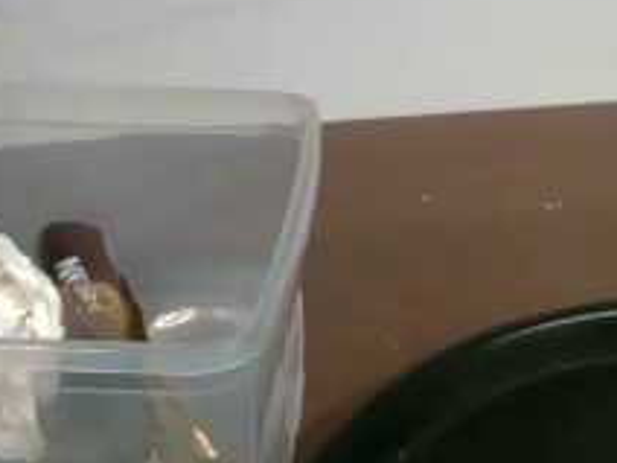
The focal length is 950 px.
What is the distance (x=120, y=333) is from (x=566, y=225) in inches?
10.24

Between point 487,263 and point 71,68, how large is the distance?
290mm

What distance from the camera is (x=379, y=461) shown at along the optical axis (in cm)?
33.9

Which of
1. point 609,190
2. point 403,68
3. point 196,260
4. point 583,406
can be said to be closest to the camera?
point 583,406

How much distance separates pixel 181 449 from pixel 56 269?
0.152 meters

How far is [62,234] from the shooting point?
406 mm

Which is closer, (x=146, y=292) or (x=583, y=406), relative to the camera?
(x=583, y=406)

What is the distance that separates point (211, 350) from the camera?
9.59 inches

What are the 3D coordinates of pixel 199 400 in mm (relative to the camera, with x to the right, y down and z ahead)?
(-29, 45, 252)

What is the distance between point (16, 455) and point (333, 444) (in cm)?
11.1

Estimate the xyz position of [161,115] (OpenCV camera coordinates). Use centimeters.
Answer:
(-6.1, -4.8, 40.0)

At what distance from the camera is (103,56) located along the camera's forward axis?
0.596 metres

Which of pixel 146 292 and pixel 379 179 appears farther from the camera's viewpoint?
pixel 379 179

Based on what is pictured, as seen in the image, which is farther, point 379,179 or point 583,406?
point 379,179

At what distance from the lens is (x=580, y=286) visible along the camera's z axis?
1.504ft

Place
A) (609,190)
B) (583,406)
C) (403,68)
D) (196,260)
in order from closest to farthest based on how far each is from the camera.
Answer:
1. (583,406)
2. (196,260)
3. (609,190)
4. (403,68)

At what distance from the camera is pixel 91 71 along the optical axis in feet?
1.964

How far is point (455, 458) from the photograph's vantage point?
35.0 centimetres

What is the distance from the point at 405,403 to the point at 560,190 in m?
0.240

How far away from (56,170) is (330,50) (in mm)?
249

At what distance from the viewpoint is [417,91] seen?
642 mm

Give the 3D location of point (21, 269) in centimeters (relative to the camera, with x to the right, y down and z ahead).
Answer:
(-11.1, 1.5, 37.2)

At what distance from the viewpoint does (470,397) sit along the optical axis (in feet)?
1.215
